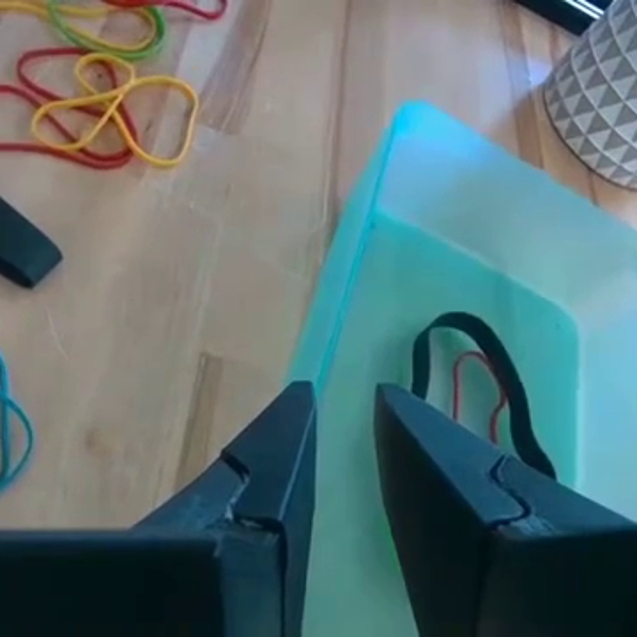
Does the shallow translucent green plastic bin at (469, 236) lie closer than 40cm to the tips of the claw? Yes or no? Yes.
